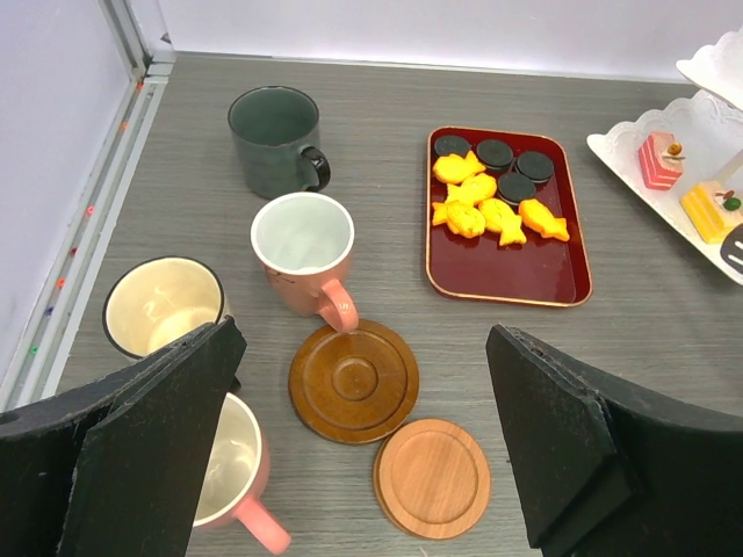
how far away is the dark red tray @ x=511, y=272 from the camera in this shot
Answer in inches. Just the number.
Answer:
18.6
In the approach direction, what's the distance between the fingertips and the dark coaster @ x=354, y=381 in inches? Just the number.
Answer:
4.0
Give me the fingertip distance to the lighter coaster @ x=432, y=478. Answer in inches. Just the number.
Answer:
9.9
From the wrist camera view, is the dark coaster @ x=354, y=381 on the gripper's left side? Answer yes or no.
Answer:
yes
Left or right of the claw is the dark red tray?
Answer:
right
